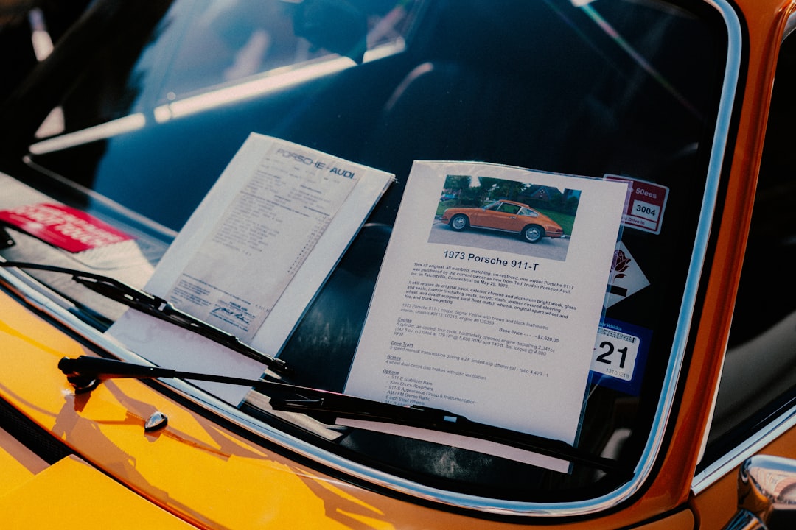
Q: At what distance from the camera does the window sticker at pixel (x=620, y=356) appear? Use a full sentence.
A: The depth of the window sticker at pixel (x=620, y=356) is 911 millimeters.
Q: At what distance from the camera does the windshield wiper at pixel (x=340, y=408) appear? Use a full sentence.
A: The depth of the windshield wiper at pixel (x=340, y=408) is 897 millimeters.
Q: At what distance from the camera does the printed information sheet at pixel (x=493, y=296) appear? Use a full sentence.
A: The depth of the printed information sheet at pixel (x=493, y=296) is 921 millimeters.
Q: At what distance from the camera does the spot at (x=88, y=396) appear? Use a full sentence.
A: The depth of the spot at (x=88, y=396) is 943 millimeters.
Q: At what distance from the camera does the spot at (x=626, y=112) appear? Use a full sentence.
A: The depth of the spot at (x=626, y=112) is 1043 millimeters.
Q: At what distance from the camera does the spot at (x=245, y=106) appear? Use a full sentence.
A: The depth of the spot at (x=245, y=106) is 1242 millimeters.
